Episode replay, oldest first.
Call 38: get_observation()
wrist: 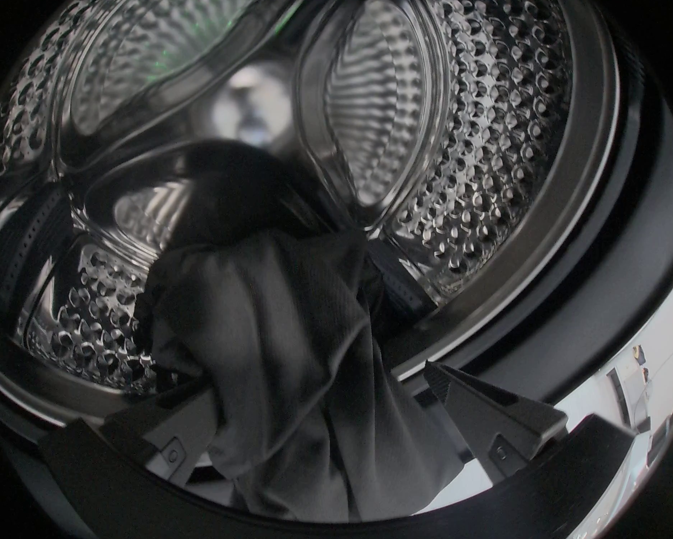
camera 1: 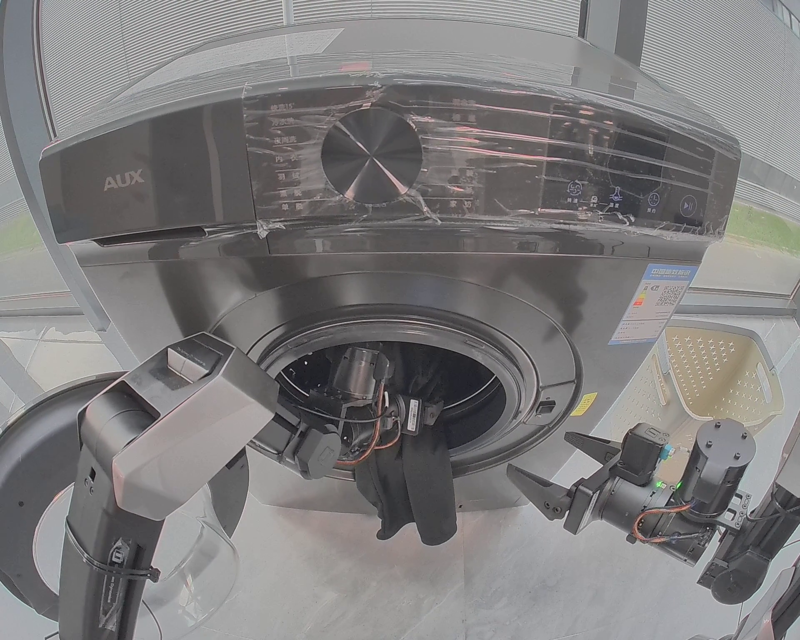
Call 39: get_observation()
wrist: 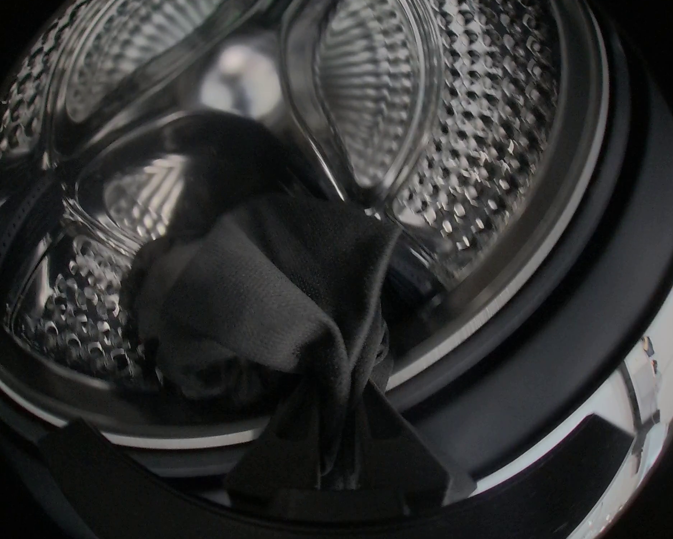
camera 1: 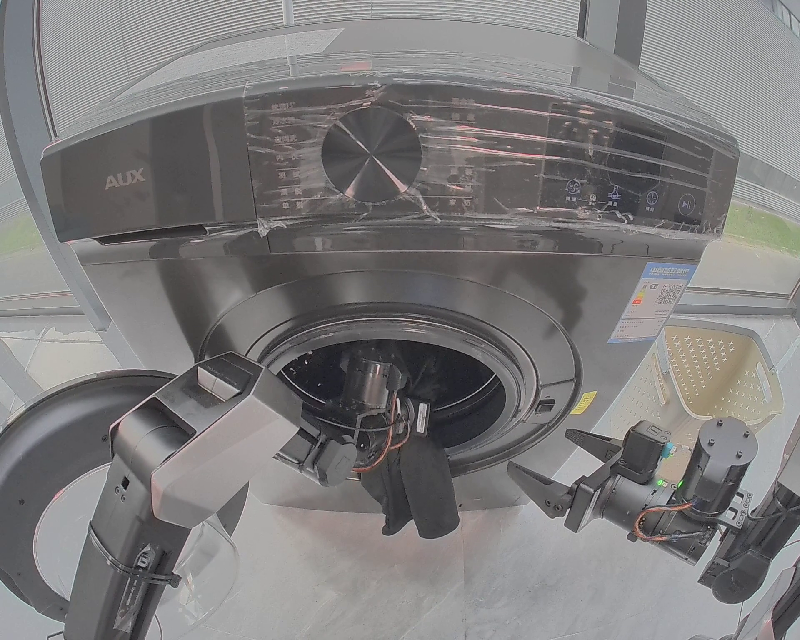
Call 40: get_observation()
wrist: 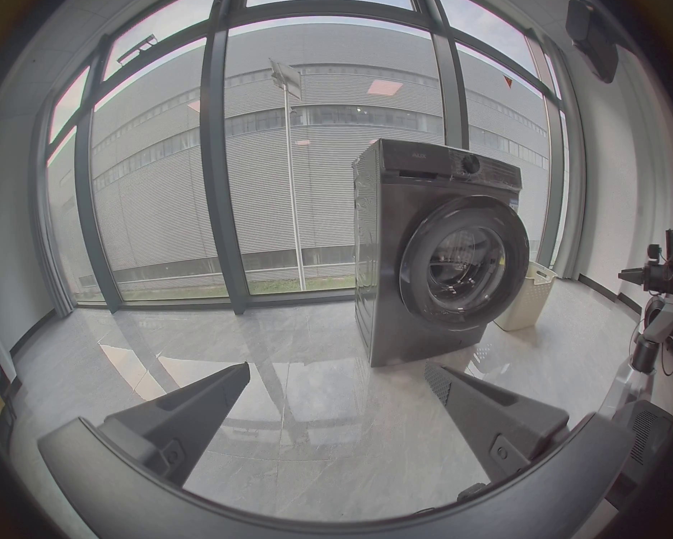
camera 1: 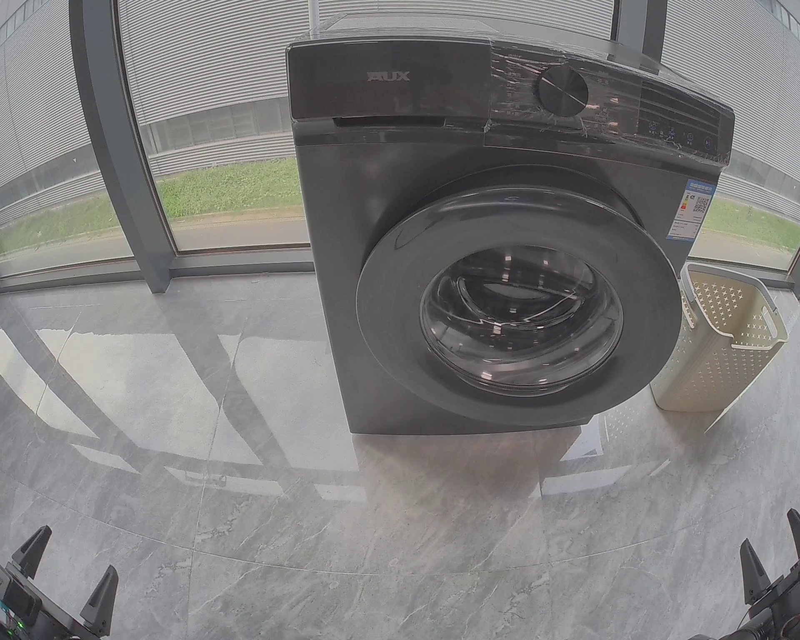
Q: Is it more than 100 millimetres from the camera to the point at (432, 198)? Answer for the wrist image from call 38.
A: yep
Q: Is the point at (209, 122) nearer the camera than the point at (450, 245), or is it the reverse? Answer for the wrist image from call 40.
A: When the point at (209, 122) and the point at (450, 245) are compared by distance to the camera, the closer is the point at (450, 245).
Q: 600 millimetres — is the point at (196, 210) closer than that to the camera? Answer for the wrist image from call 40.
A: nope
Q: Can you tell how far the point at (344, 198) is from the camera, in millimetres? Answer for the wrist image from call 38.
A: The picture puts the point at (344, 198) at a depth of 255 millimetres.
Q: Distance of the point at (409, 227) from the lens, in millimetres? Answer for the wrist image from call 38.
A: The depth at the point at (409, 227) is 283 millimetres.
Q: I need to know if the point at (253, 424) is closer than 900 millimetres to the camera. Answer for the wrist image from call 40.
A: yep
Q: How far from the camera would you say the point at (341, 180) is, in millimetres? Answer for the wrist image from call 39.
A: The distance between the camera and the point at (341, 180) comes out to 240 millimetres.
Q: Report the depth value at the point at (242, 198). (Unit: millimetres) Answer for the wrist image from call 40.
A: The distance between the lens and the point at (242, 198) is 1008 millimetres.
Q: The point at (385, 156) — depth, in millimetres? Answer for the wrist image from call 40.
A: The distance from the camera to the point at (385, 156) is 422 millimetres.
